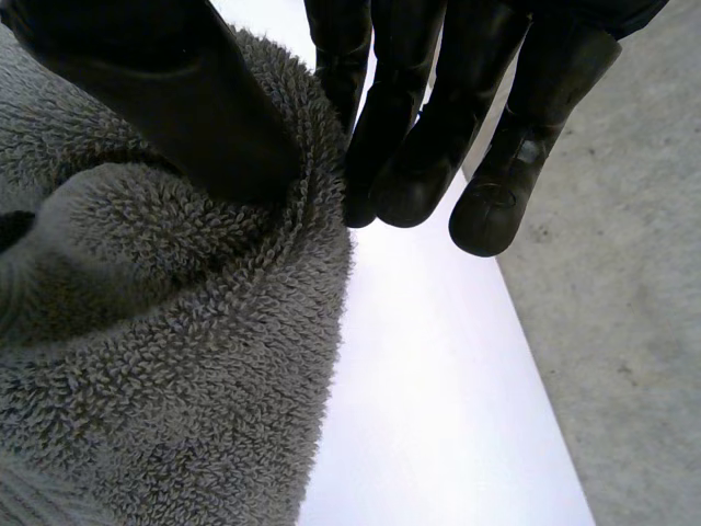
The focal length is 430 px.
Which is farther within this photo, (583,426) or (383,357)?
(583,426)

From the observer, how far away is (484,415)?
50.7cm

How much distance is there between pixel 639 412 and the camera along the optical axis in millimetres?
538

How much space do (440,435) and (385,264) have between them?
19.2 centimetres

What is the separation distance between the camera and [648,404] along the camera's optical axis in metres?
0.531

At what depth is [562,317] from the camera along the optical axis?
1.928 feet

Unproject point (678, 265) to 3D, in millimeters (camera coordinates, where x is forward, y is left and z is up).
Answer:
(501, -389, -7)

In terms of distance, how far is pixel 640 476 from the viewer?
543 millimetres

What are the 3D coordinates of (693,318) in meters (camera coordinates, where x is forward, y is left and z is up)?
(0.496, -0.403, -0.068)

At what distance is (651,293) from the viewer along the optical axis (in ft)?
1.707

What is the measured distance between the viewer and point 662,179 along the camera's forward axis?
1.652 feet

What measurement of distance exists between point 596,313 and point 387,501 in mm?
367

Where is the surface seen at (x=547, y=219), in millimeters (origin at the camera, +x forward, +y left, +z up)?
(590, -275, 54)

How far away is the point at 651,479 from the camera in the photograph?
1.761ft

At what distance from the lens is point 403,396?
1.442 feet

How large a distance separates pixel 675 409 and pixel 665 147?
0.312 metres

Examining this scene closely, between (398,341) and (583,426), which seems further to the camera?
(583,426)

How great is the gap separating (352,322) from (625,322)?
0.364m

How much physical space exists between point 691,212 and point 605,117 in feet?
0.490

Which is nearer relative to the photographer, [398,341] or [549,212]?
[398,341]

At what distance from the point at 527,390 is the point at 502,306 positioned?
11.7 centimetres
